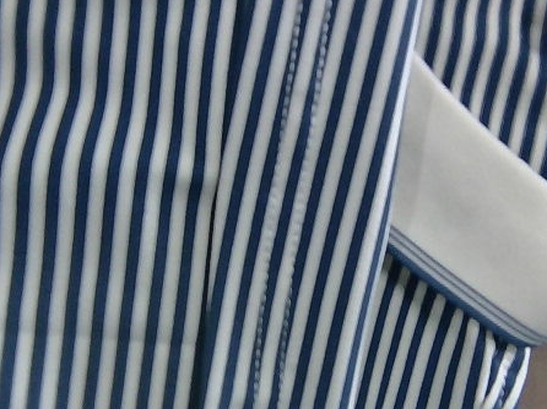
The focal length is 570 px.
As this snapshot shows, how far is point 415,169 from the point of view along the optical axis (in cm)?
14.4

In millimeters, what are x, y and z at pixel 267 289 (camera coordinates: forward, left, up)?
(135, 1, -20)

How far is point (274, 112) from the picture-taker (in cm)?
13.5

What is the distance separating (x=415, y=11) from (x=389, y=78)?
17mm

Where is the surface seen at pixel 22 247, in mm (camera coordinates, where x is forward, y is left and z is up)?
(132, 57, -10)

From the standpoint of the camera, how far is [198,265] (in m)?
0.137

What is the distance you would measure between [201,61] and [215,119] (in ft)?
0.045

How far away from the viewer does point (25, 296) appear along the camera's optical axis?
13.2 cm

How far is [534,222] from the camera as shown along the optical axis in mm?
143

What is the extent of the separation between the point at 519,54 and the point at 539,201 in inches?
1.54

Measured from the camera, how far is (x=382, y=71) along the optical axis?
134 millimetres

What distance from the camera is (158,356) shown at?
137 millimetres

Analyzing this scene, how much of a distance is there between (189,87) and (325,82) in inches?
1.26

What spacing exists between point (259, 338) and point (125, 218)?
0.042 meters

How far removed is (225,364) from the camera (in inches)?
5.28

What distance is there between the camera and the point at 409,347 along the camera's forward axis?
0.147 meters

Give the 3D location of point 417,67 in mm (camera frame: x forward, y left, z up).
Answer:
(143, -36, 34)

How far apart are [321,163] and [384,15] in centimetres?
3.7
